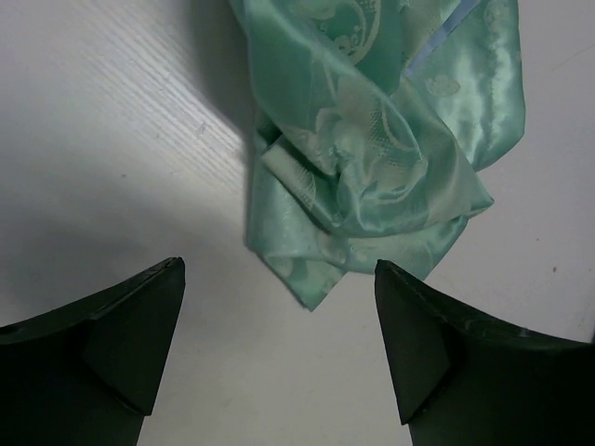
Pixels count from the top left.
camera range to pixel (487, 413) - 65 mm
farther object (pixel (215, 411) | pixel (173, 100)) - pixel (215, 411)
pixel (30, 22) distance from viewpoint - 172 mm
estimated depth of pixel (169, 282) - 132 mm
